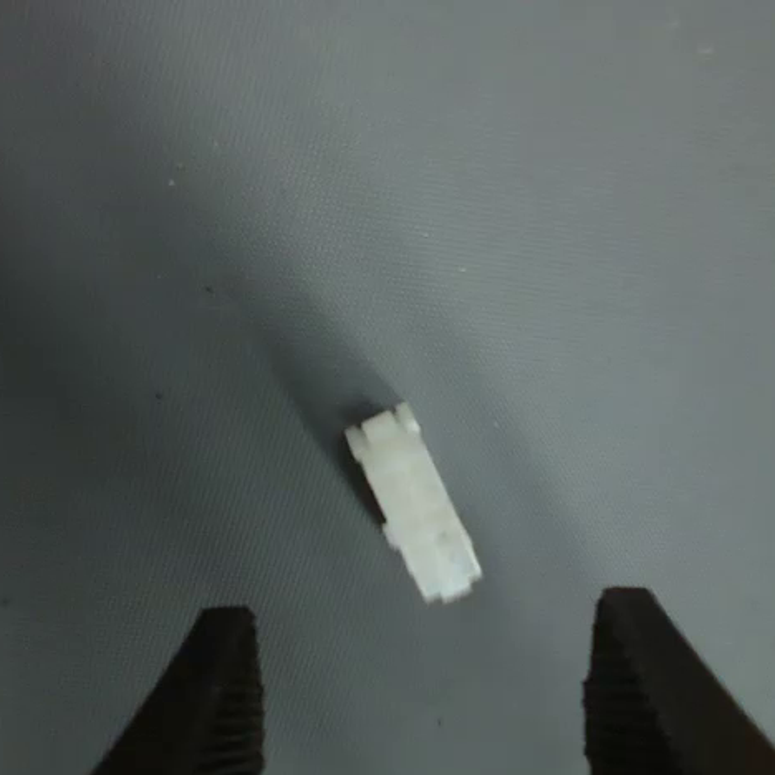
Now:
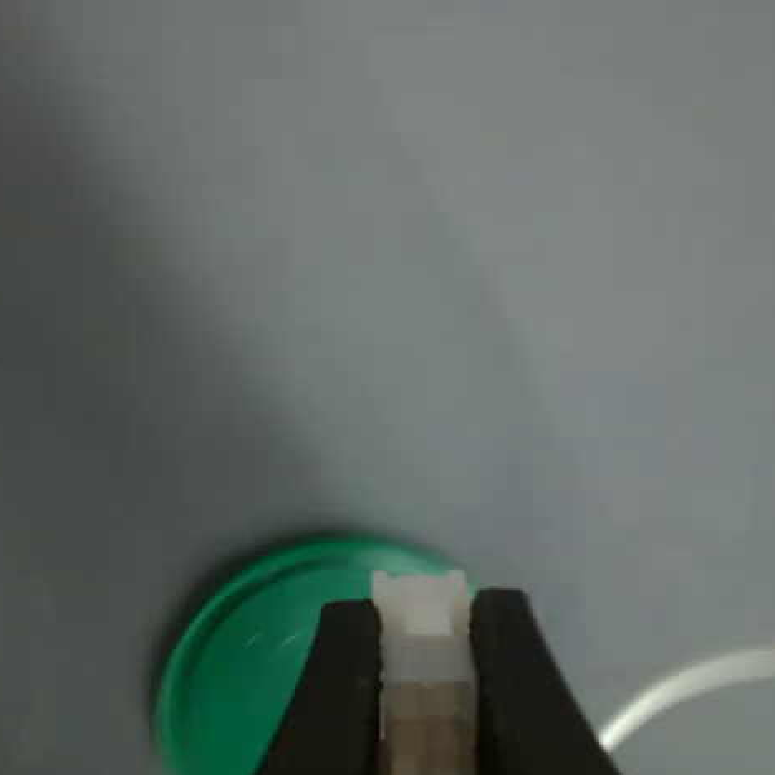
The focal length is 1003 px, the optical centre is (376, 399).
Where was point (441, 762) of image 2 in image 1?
moved
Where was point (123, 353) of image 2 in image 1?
out of view
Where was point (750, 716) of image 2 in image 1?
out of view
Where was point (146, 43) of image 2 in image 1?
out of view
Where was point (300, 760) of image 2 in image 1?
on the gripper
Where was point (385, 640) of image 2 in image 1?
moved
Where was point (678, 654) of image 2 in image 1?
out of view
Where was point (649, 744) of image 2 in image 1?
out of view
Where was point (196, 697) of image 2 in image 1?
out of view
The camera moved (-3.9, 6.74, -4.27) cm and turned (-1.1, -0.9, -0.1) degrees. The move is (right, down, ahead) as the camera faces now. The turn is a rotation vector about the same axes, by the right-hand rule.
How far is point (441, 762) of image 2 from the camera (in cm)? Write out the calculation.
Match in image 1: it moved, so can't triangulate
Estimated depth ≈ 10.2 cm
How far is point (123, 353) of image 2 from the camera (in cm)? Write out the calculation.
Match in image 1: out of view, so can't triangulate
Estimated depth ≈ 20.8 cm
